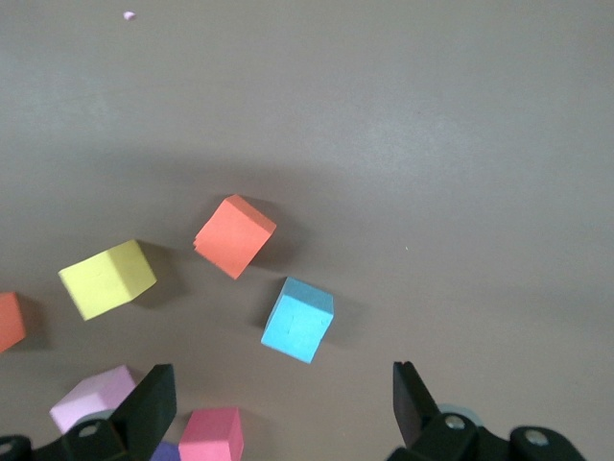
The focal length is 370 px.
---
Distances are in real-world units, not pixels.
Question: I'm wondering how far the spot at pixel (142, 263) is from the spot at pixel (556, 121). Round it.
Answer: Around 49 cm

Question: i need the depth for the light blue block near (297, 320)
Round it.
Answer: Around 39 cm

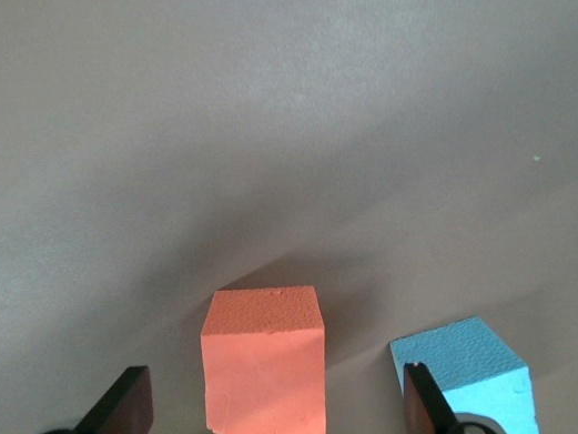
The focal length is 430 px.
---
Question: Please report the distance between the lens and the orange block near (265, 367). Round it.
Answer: Around 20 cm

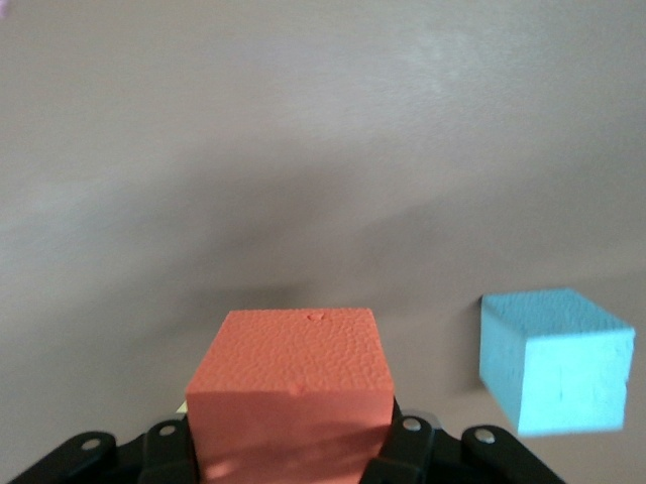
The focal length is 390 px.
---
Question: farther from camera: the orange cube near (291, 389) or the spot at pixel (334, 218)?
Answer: The spot at pixel (334, 218)

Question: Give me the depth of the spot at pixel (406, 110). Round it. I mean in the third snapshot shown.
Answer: Around 22 cm

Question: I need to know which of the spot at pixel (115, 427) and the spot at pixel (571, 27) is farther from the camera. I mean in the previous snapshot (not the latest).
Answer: The spot at pixel (571, 27)

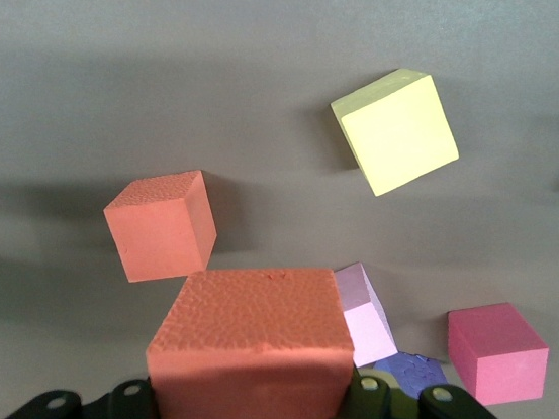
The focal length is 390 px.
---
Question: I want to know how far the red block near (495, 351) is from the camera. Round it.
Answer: Around 32 cm

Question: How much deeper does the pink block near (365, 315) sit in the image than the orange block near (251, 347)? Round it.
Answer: Around 19 cm

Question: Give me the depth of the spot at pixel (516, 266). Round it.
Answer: Around 35 cm

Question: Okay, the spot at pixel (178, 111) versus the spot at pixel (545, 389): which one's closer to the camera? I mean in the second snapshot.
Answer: The spot at pixel (178, 111)

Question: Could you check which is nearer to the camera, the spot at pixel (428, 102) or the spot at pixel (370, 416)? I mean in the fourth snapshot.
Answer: The spot at pixel (370, 416)

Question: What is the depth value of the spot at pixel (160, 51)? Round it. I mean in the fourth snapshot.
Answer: Around 28 cm

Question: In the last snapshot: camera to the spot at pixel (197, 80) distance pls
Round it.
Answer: Around 29 cm

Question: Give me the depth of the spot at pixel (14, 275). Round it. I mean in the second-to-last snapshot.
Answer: Around 25 cm

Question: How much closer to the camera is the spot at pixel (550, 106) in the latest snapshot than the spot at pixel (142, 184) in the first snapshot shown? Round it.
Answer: 13 cm

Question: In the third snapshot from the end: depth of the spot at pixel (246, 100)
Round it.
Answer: Around 23 cm

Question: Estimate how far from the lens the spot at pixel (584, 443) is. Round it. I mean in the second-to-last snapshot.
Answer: Around 29 cm

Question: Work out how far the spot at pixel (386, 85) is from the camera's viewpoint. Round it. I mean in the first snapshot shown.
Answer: Around 40 cm

